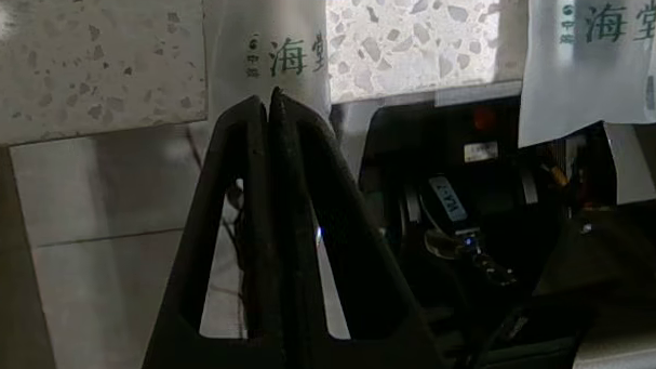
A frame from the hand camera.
The point at (626, 149) is how far from the camera (centimetres)? Number only. Answer: 98.0
Camera-wise, the point at (131, 301) or the point at (139, 11), which is closer? Answer: point at (139, 11)
Is the point at (41, 170) more than 200 cm from where the picture was taken? Answer: No.
What distance separates the point at (182, 190) from the point at (212, 34) (centimetres)? Number only. Answer: 98.7
